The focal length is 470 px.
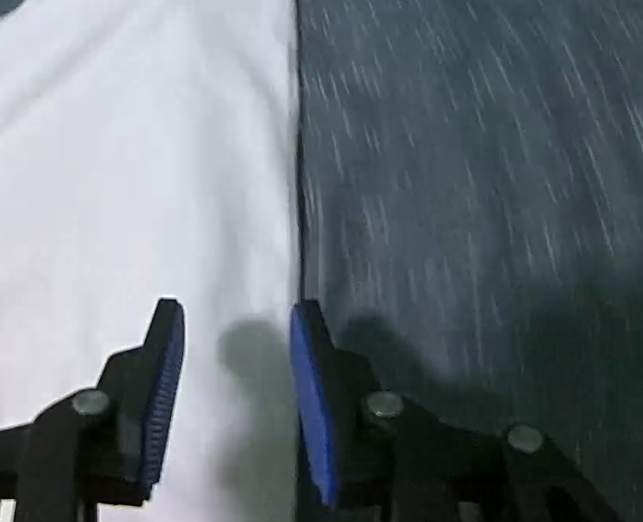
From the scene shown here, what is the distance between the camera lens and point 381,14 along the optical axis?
188 millimetres

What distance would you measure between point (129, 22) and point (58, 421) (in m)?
0.209

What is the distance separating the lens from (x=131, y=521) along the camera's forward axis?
12.9cm

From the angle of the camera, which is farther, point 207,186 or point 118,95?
point 118,95

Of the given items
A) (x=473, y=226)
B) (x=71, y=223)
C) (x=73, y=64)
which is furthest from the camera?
(x=73, y=64)

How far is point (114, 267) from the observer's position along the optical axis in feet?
0.540

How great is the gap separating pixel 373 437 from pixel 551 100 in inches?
5.59

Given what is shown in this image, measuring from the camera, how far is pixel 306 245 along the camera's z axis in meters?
0.166

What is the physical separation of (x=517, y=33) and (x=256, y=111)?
0.378ft

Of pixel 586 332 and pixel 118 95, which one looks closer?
pixel 586 332

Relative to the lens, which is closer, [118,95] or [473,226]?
[473,226]

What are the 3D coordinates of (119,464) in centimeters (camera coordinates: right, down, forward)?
(-3.2, 3.5, 6.9)

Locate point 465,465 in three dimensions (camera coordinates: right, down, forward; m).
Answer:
(0.025, 0.035, 0.073)

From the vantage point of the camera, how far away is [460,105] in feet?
0.545

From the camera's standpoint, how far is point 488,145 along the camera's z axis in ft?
0.522

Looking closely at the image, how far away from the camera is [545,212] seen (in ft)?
0.483

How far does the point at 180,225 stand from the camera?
0.537ft

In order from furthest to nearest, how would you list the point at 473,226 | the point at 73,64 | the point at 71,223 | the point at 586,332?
the point at 73,64, the point at 71,223, the point at 473,226, the point at 586,332

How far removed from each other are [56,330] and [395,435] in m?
0.142

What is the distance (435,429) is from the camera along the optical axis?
3.09 inches

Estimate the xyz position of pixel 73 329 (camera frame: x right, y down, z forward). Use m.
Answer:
(-0.092, 0.029, 0.160)

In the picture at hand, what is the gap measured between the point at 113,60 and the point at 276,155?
0.106 metres

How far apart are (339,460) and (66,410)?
4.8cm
